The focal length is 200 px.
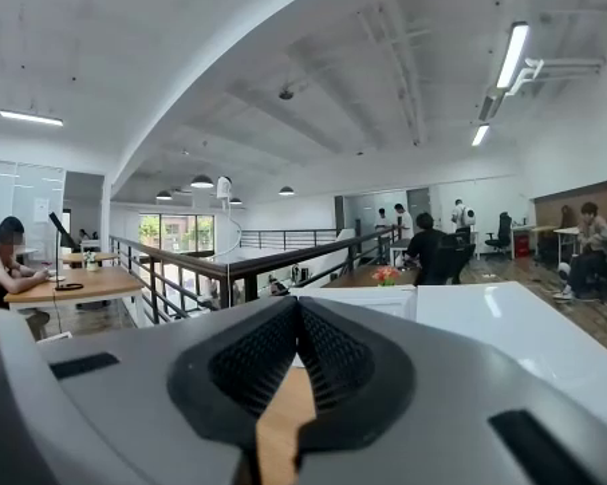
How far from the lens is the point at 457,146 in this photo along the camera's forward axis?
465.6cm

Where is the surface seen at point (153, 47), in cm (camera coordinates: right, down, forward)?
(-212.8, -256.8, 157.3)

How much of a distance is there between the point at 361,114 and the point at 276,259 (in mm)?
4203

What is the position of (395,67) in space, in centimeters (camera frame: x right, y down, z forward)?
(143.9, -256.7, 218.0)

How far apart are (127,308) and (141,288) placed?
1.556m

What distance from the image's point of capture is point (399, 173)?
5770 millimetres

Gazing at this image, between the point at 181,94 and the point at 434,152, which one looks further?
the point at 434,152

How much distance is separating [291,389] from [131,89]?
4569mm

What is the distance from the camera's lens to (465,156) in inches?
179.59

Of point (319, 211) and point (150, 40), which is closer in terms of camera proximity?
point (150, 40)

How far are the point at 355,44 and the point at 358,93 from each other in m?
1.226

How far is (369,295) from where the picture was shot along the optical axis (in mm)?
546

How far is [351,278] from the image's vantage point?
1763 millimetres

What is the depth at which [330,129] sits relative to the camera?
4809mm

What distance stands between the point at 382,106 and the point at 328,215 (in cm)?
388.1

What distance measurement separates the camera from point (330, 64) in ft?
7.529

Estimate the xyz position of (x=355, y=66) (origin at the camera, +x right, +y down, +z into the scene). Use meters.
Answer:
(0.834, -2.669, 2.328)

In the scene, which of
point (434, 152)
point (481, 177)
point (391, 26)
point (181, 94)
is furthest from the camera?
point (434, 152)

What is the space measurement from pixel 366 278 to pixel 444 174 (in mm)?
5373

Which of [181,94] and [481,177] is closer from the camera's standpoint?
[181,94]

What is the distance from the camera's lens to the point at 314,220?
690.9 centimetres

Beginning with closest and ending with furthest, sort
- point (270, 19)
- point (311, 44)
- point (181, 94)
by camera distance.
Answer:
point (270, 19) → point (181, 94) → point (311, 44)

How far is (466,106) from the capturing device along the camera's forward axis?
9.728 feet
